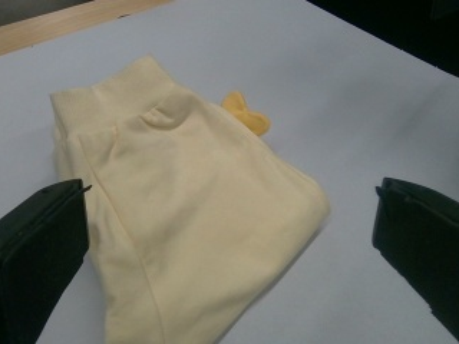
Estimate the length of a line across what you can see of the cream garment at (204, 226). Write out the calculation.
Actual size: about 18.5 cm
Endpoints: (160, 68), (231, 323)
Size in the image = sqrt((231 - 160)^2 + (323 - 68)^2) = 265 px
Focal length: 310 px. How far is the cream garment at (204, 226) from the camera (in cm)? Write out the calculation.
Depth = focal length * actual size / size in the image = 310 * 18.5 / 265 = 21.6 cm
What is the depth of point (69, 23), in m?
0.413
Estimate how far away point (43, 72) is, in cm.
32.6
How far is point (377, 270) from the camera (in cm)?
23.1
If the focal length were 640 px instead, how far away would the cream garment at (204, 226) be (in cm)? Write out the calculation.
Depth = focal length * actual size / size in the image = 640 * 18.5 / 265 = 44.7 cm
